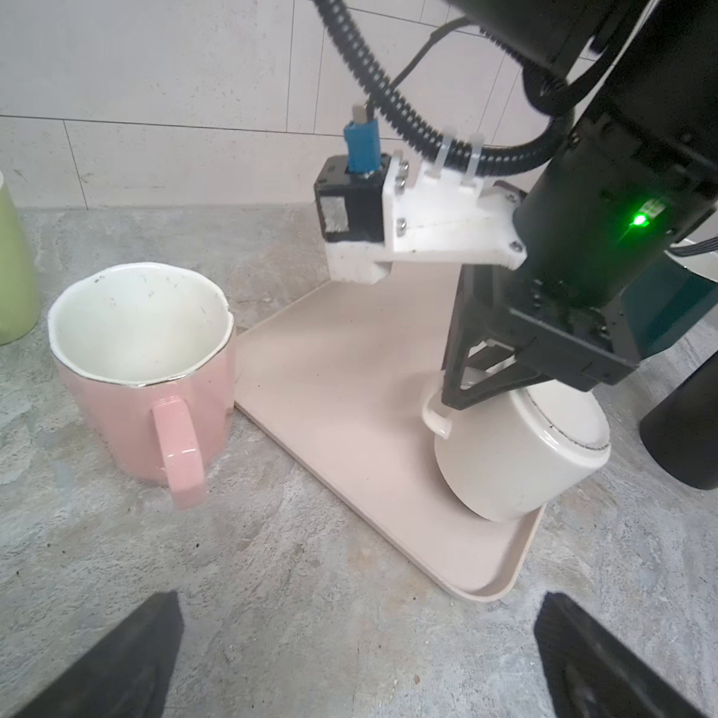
> State whether the pale pink plastic tray located at (363,385) lies to the right or left of the cream ceramic mug located at (517,460) as seen in the image.
left
> Which way does the cream ceramic mug located at (517,460) need to move relative to the camera to reach the pale pink plastic tray located at (363,385), farther or closer?
farther
> Quick one: in the image, is the pink ceramic mug located at (152,398) right of the cream ceramic mug located at (517,460) or left of it?
left
